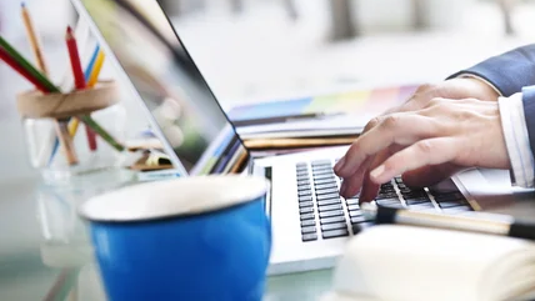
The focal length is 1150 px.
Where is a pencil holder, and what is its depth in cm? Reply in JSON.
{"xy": [69, 133], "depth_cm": 108.4}
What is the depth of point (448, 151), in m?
0.80
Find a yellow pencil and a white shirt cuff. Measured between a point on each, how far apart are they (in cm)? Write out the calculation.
Yellow pencil: pixel (44, 71), depth ≈ 110.5 cm
White shirt cuff: pixel (516, 139), depth ≈ 79.7 cm
Difference in the image plane ≈ 42.1 cm
Depth difference = 110.5 − 79.7 = 30.8 cm
Distance = √(difference in the image plane² + depth difference²) = √(42.1² + 30.8²) = 52.2 cm
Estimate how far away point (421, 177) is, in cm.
84.7
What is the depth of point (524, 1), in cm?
127.3
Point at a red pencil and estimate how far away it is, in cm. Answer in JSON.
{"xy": [79, 78], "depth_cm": 109.7}
